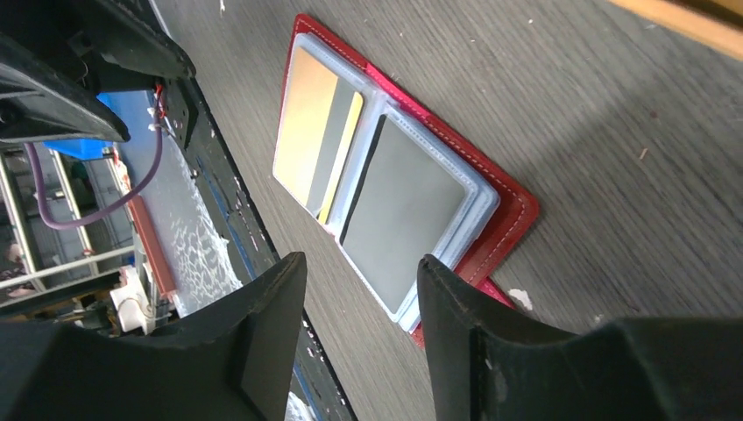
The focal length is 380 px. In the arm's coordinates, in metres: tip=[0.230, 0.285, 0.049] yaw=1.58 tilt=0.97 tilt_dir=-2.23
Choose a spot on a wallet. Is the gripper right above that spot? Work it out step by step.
Wallet: pixel (403, 192)
Spot straight below the gripper: (412, 240)
Error right in the picture ≈ -0.007 m
Error up in the picture ≈ 0.021 m
Picture right, in the arm's axes = (cos(yaw), sin(yaw)) = (cos(1.58), sin(1.58)) = (-0.009, 1.000)
Picture up, in the arm's axes = (-sin(yaw), cos(yaw)) = (-1.000, -0.009)
Move = error right × picture right + error up × picture up = -0.007 × (-0.009, 1.000) + 0.021 × (-1.000, -0.009) = (-0.021, -0.007) m
New position = tip + move = (0.230, 0.285) + (-0.021, -0.007) = (0.209, 0.278) m
Length of the move = √((-0.021)² + (-0.007)²) = 0.022 m
Lined up (within 0.02 m)? 0.022 ≥ 0.02, so no
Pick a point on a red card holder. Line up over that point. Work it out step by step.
Red card holder: pixel (514, 217)
Spot straight below the gripper: (412, 240)
Error right in the picture ≈ 0.042 m
Error up in the picture ≈ 0.022 m
Picture right, in the arm's axes = (cos(yaw), sin(yaw)) = (cos(1.58), sin(1.58)) = (-0.009, 1.000)
Picture up, in the arm's axes = (-sin(yaw), cos(yaw)) = (-1.000, -0.009)
Move = error right × picture right + error up × picture up = 0.042 × (-0.009, 1.000) + 0.022 × (-1.000, -0.009) = (-0.022, 0.042) m
New position = tip + move = (0.230, 0.285) + (-0.022, 0.042) = (0.208, 0.327) m
Length of the move = √((-0.022)² + 0.042²) = 0.047 m
Lined up already (within 0.02 m)? 0.047 ≥ 0.02, so no
